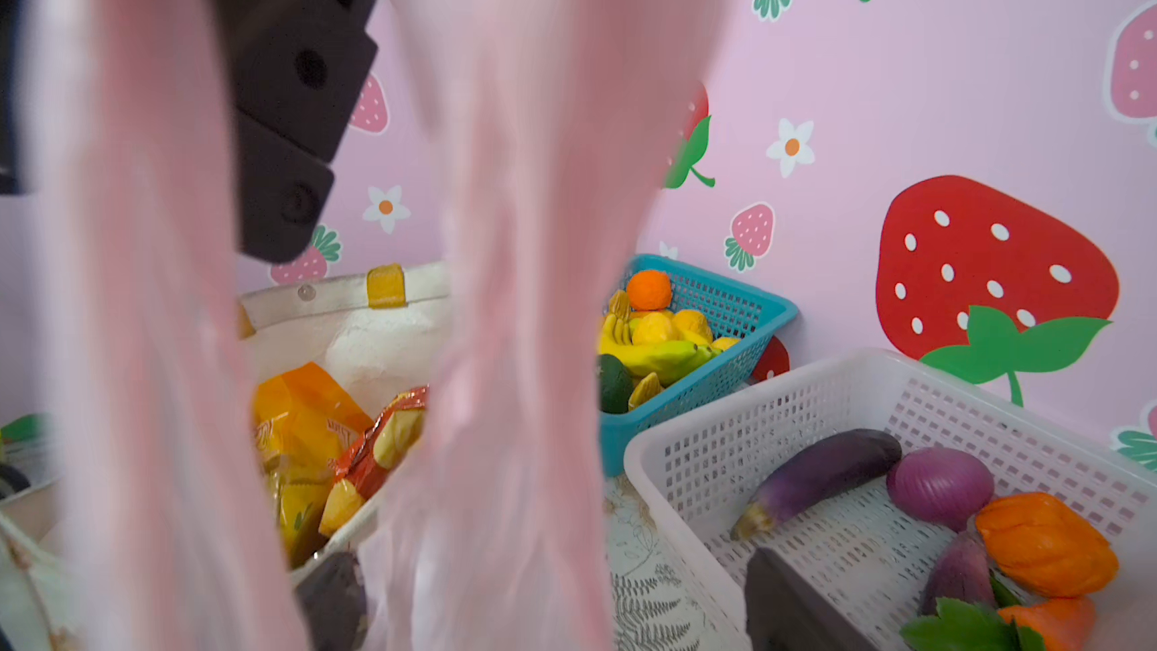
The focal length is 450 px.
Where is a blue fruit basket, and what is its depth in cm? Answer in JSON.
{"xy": [748, 313], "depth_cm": 61.0}
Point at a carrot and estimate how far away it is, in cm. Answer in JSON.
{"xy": [1061, 618], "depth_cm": 30.1}
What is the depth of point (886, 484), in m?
0.424
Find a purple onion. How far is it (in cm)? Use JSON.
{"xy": [940, 484], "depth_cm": 38.1}
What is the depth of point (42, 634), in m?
0.215
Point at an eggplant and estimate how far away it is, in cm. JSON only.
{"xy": [855, 456], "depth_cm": 43.3}
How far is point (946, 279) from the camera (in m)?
0.435
